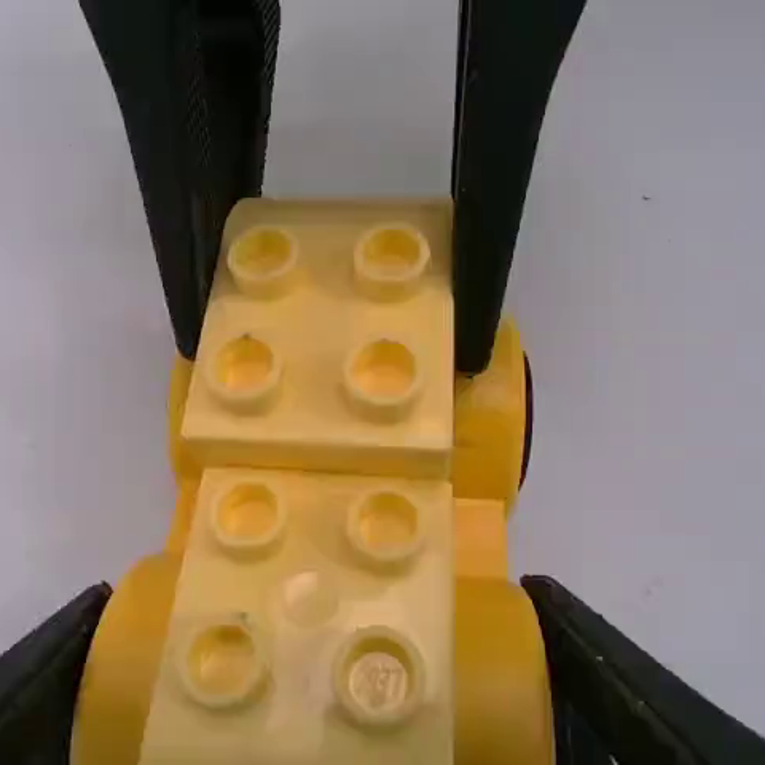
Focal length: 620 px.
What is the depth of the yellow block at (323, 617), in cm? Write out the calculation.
Real size ≈ 3.0 cm
Edges: (172, 616), (451, 619)
Size in pixels = √((451 − 172)² + (619 − 616)²) = 279 px
Distance = focal length × real size / size in pixels = 620 × 3.0 / 279 = 6.7 cm
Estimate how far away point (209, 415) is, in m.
0.075
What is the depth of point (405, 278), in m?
0.079
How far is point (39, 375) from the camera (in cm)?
13.9
